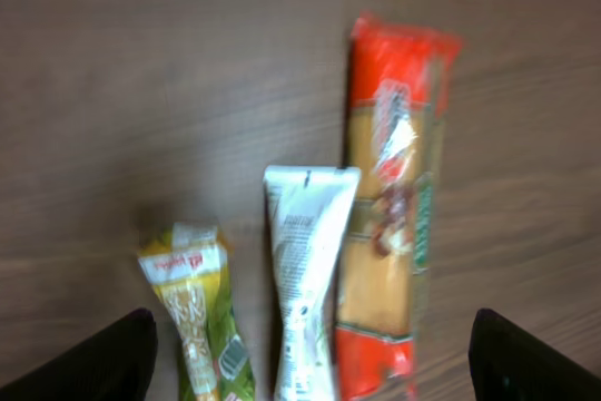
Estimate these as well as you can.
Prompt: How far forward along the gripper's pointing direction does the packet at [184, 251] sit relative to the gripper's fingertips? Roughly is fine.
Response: 13 centimeters or so.

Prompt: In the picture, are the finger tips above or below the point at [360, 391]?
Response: In the picture, the finger tips are above the point at [360, 391].

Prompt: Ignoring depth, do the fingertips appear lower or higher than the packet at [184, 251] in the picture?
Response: The fingertips are lower in the picture.

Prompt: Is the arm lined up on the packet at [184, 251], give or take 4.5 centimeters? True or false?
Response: false

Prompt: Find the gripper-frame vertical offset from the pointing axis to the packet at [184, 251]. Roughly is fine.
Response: The gripper should go 6 centimeters down.

